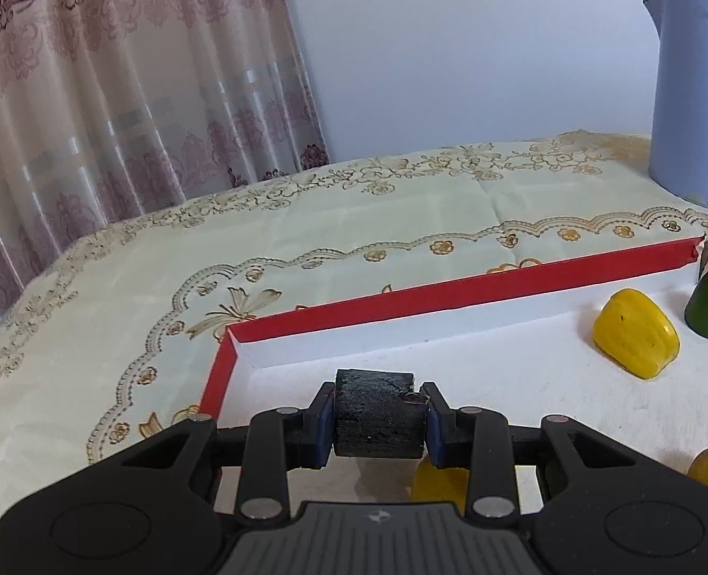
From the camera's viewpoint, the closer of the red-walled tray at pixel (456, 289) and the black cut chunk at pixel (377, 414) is the black cut chunk.
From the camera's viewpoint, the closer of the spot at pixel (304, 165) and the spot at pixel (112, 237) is the spot at pixel (112, 237).
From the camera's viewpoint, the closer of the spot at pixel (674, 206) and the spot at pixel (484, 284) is the spot at pixel (484, 284).
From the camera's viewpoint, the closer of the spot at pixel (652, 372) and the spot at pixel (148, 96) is the spot at pixel (652, 372).
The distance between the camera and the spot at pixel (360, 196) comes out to 0.418 meters.
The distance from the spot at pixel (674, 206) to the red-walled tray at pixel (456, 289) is 0.273 meters.
